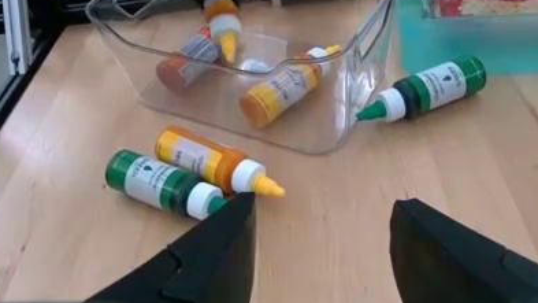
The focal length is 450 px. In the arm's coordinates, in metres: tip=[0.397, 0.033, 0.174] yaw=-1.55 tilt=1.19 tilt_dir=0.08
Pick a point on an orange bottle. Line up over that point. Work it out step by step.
Orange bottle: at (214, 159)
Where the gripper would land: below the image
Offset right in the image: about -0.089 m
Offset up in the image: about 0.173 m
Image right, in the arm's axes = (cos(yaw), sin(yaw)) = (cos(-1.55), sin(-1.55)) = (0.021, -1.000)
Image up, in the arm's axes = (-sin(yaw), cos(yaw)) = (1.000, 0.021)
Move = offset right * image right + offset up * image up = -0.089 * (0.021, -1.000) + 0.173 * (1.000, 0.021) = (0.171, 0.093) m
New position = tip + move = (0.397, 0.033) + (0.171, 0.093) = (0.568, 0.126) m
Distance to move = sqrt(0.171^2 + 0.093^2) = 0.195 m
Already lined up (within 0.02 m)? 0.195 >= 0.02, so no
